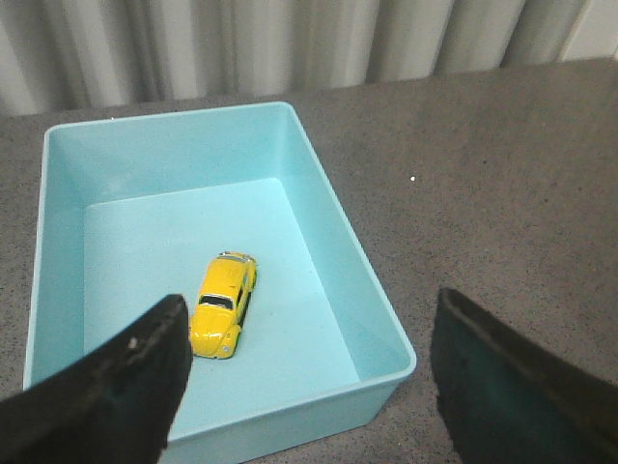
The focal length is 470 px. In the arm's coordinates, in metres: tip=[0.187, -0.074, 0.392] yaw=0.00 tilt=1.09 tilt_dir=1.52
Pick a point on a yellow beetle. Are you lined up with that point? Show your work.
Yellow beetle: at (228, 284)
Where the gripper would land if lowered vertically: below the image
Offset right in the image: about -0.037 m
Offset up in the image: about 0.179 m
Image right, in the arm's axes = (cos(yaw), sin(yaw)) = (cos(0.00), sin(0.00)) = (1.000, 0.000)
Image up, in the arm's axes = (-sin(yaw), cos(yaw)) = (0.000, 1.000)
Move = offset right * image right + offset up * image up = -0.037 * (1.000, 0.000) + 0.179 * (0.000, 1.000) = (-0.037, 0.179) m
Goal = tip + move = (0.187, -0.074) + (-0.037, 0.179) = (0.150, 0.105) m
Length of the move = sqrt((-0.037)^2 + 0.179^2) = 0.183 m
Lined up (within 0.02 m)? 0.183 >= 0.02, so no
